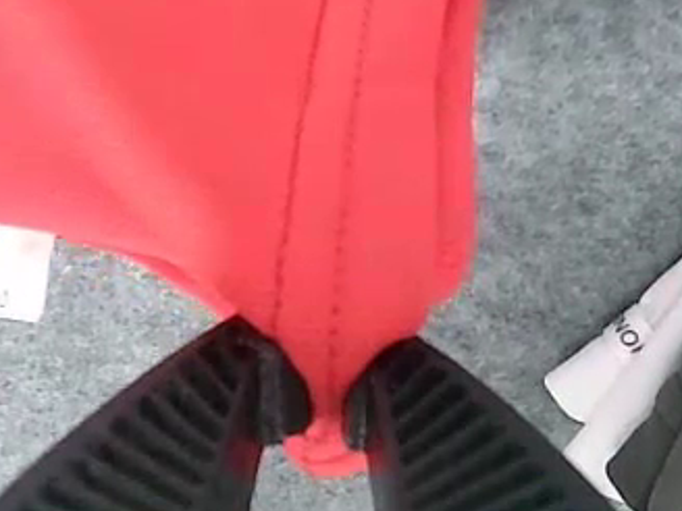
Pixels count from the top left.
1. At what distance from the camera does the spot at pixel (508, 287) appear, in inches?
8.5 in
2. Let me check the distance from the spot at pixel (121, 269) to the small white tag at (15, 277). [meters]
0.025 m
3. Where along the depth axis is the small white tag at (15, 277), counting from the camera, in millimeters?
221 mm
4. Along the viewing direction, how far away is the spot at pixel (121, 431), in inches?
4.1 in
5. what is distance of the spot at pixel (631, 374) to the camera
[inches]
8.0 in
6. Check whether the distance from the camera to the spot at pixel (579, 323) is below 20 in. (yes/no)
Yes
